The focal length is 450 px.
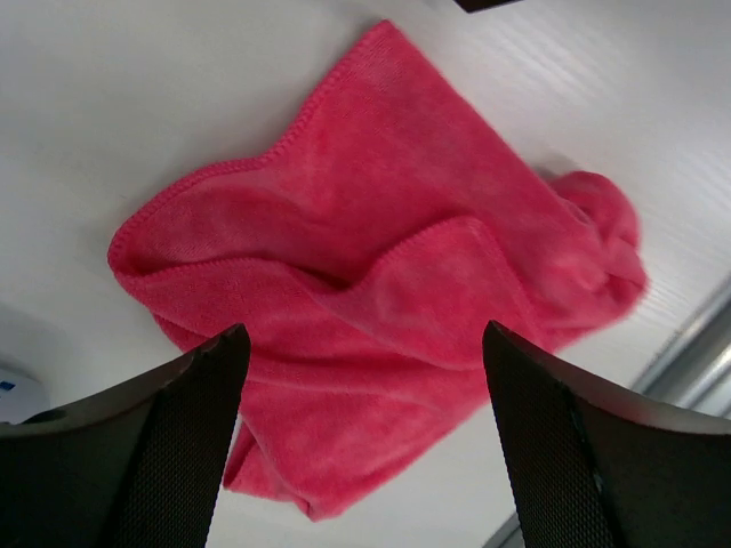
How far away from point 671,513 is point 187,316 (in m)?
0.219

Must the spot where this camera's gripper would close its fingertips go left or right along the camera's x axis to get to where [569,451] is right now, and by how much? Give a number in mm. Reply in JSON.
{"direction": "right", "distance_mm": 41}

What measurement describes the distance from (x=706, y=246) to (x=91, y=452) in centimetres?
31.9

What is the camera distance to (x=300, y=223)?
0.228 m

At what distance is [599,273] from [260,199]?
178 millimetres

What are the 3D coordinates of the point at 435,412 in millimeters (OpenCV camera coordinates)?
(39, 87, 273)

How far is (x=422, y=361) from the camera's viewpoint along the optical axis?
25.9cm

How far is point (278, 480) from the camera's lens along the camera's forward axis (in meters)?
0.286

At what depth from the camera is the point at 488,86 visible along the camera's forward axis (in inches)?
8.57

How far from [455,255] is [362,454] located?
0.140 m

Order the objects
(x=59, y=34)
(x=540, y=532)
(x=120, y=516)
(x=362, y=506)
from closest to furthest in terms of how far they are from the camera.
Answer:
(x=120, y=516), (x=540, y=532), (x=59, y=34), (x=362, y=506)

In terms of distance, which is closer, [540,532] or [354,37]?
[540,532]

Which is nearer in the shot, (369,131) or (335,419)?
(369,131)

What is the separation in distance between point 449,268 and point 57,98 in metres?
0.196

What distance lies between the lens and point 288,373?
0.817 feet

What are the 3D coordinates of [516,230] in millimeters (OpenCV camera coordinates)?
(74, -20, 229)

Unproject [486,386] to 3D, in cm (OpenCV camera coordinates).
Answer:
(6.8, 7.0, 26.9)

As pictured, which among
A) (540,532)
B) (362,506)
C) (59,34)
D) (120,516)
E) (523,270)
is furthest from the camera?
(362,506)

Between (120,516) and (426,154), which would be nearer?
(120,516)

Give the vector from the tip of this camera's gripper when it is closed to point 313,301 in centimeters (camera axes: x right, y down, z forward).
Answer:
(-2.8, -0.1, 8.6)

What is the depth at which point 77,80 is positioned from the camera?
0.195m

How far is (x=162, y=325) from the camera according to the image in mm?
240

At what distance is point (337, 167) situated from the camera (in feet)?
0.722

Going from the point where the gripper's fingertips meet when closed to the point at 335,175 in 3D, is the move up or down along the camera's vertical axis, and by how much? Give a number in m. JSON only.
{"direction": "up", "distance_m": 0.064}

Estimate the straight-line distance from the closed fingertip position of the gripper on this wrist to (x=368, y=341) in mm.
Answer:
104

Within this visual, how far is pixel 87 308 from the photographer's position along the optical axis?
0.779 ft

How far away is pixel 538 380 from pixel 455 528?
300 mm
